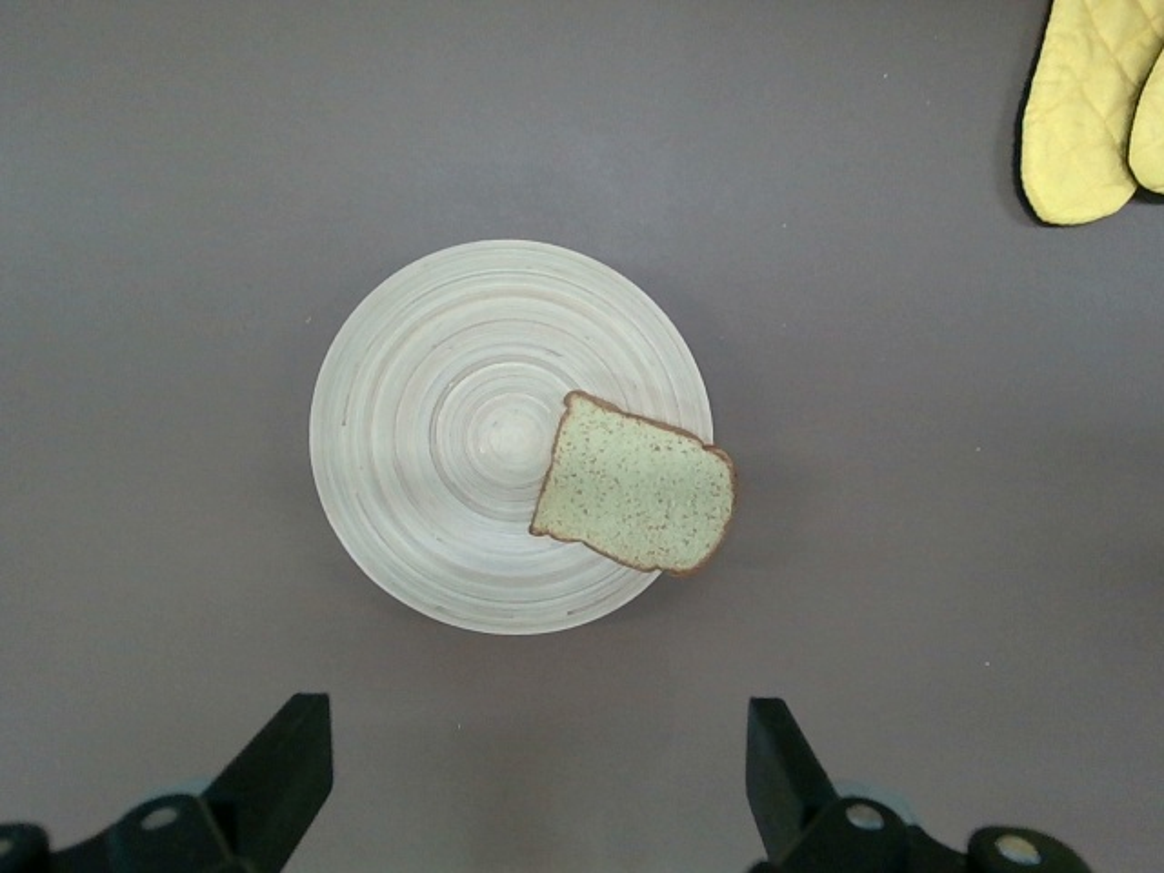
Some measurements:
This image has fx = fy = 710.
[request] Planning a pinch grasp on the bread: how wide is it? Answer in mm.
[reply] I'd say 138 millimetres.
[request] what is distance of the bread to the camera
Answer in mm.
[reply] Estimated at 523 millimetres.
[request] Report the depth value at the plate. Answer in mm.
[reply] I'd say 540 millimetres.
